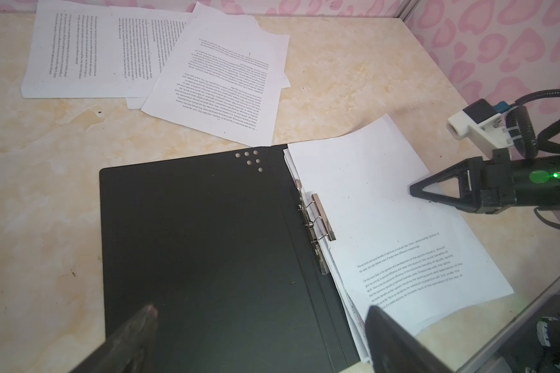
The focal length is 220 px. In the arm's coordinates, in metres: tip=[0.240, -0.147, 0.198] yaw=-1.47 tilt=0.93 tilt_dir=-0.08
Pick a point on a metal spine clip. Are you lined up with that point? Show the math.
Metal spine clip: at (315, 219)
Where the gripper would land, going straight down: (222, 311)
Error right in the picture ≈ 0.130 m
Error up in the picture ≈ 0.112 m
Picture right, in the arm's axes = (cos(yaw), sin(yaw)) = (cos(-1.47), sin(-1.47)) = (0.101, -0.995)
Picture up, in the arm's axes = (-sin(yaw), cos(yaw)) = (0.995, 0.101)
Move = error right × picture right + error up × picture up = 0.130 × (0.101, -0.995) + 0.112 × (0.995, 0.101) = (0.125, -0.118) m
New position = tip + move = (0.240, -0.147) + (0.125, -0.118) = (0.365, -0.265) m
Distance to move = √(0.125² + (-0.118)²) = 0.172 m
Lined up (within 0.02 m)? 0.172 ≥ 0.02, so no
